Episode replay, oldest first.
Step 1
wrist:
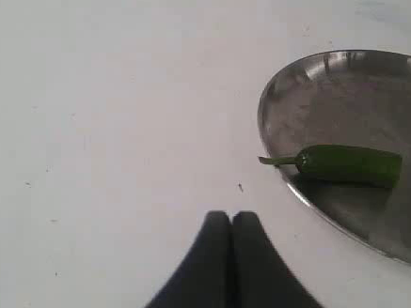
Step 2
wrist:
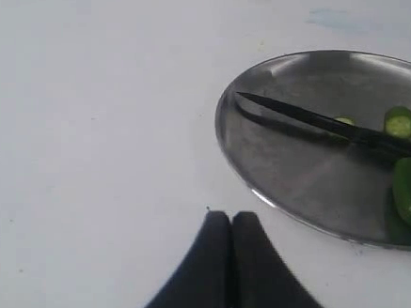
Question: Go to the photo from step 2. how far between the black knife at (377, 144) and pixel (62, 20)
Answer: It comes to 41.3 cm.

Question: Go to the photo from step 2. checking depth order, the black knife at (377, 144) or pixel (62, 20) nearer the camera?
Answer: the black knife at (377, 144)

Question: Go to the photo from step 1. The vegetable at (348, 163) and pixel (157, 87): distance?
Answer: It comes to 17.6 cm.

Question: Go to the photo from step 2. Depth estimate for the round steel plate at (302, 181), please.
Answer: It's about 34.9 cm away.

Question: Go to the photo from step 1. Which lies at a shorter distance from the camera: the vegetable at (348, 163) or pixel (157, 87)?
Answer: The vegetable at (348, 163) sits closer.

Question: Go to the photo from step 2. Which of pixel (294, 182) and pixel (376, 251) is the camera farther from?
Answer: I'd go with pixel (294, 182).

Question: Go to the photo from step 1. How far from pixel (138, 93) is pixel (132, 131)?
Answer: I'd say 5.2 cm.

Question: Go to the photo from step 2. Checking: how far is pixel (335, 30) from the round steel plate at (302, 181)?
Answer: Somewhere around 29.6 cm.

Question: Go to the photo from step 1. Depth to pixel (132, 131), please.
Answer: That's 35.3 cm.

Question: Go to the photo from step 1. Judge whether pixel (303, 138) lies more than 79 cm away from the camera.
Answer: nope

